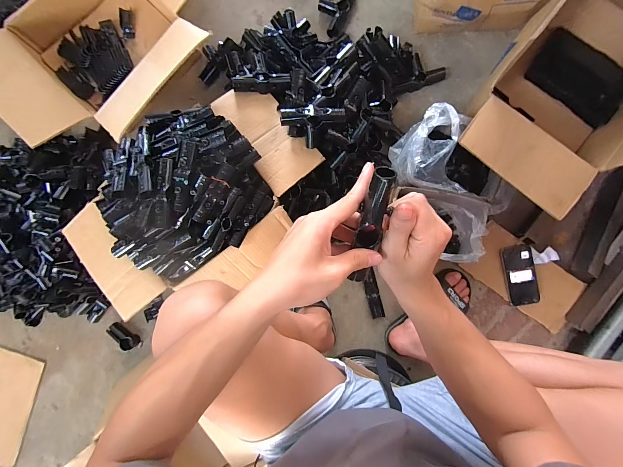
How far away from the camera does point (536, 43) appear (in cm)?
71.2

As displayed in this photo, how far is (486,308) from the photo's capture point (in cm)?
72.1

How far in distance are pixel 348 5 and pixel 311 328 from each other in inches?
32.32

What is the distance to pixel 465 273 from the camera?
71.8cm

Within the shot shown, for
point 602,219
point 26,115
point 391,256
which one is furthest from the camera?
point 602,219

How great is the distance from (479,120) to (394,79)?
0.258 metres

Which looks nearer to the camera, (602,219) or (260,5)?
(602,219)

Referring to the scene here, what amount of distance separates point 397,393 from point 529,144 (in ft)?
1.833

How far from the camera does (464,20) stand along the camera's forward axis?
0.693m

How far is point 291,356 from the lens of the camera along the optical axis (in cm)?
42.8

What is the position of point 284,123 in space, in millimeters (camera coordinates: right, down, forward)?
(-56, -224, 583)

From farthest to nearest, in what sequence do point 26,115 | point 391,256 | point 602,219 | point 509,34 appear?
point 509,34
point 602,219
point 26,115
point 391,256

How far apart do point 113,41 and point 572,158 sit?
112.3 centimetres

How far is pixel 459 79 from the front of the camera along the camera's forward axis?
2.467 feet

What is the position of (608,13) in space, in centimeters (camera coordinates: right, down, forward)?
(67.4, -50.0, 64.9)

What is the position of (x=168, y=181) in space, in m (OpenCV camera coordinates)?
(-0.269, -0.098, 0.537)

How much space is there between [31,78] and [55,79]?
44mm

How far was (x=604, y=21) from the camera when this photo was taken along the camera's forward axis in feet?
2.170

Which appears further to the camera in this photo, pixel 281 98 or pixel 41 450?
pixel 41 450

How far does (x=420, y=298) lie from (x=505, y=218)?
548mm

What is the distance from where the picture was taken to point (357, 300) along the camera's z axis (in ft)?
2.422

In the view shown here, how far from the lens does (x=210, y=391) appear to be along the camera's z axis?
28.9cm

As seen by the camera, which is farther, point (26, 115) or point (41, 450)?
point (41, 450)
